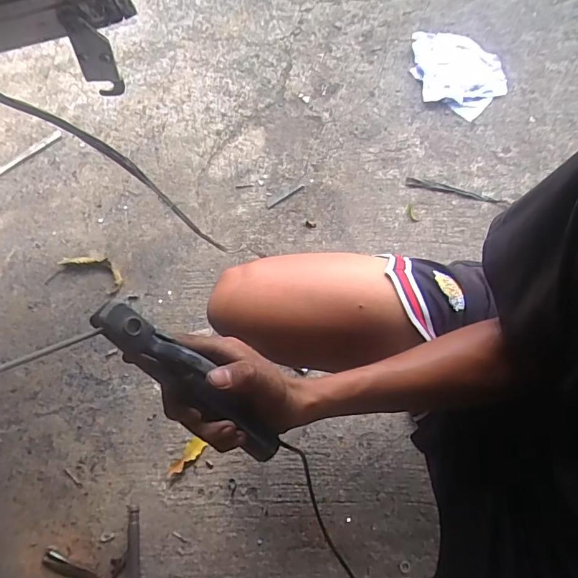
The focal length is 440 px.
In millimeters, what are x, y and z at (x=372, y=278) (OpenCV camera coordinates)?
(98, -13, 518)

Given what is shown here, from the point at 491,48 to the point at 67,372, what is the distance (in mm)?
1110

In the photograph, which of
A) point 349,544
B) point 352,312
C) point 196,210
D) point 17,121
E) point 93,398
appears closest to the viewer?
point 352,312

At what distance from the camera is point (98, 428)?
0.844m

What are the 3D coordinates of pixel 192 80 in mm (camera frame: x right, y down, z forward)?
(-233, -502, 1063)

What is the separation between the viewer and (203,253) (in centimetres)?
92.2

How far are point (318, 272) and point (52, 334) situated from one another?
0.653m

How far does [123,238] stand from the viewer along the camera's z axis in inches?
37.59

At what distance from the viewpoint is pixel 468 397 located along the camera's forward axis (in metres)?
0.419

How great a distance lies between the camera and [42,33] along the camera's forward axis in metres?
0.705

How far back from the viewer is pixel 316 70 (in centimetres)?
102.9

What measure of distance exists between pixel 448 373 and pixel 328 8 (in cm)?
100.9

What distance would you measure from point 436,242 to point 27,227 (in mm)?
880

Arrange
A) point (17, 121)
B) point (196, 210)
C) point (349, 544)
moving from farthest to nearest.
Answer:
point (17, 121) → point (196, 210) → point (349, 544)

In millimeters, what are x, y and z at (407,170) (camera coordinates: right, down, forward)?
(242, -242, 907)

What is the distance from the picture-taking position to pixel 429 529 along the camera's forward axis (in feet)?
2.391

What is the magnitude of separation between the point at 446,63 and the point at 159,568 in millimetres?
1128

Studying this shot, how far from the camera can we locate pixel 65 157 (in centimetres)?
103.3

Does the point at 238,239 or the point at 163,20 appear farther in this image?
the point at 163,20

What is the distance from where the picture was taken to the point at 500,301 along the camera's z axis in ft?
1.347

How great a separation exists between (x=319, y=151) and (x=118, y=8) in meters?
0.452

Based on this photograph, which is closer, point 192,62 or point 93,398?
point 93,398

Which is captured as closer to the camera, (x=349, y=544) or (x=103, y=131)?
(x=349, y=544)
